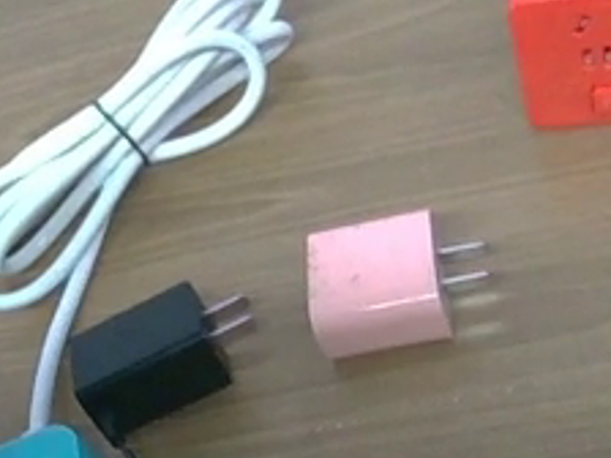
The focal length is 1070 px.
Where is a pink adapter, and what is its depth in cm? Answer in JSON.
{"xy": [377, 284], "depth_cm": 33.8}
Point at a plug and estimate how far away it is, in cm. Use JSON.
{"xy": [145, 363], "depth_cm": 35.1}
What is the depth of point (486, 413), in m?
0.331
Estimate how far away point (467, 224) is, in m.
0.372
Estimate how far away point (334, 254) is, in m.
0.351
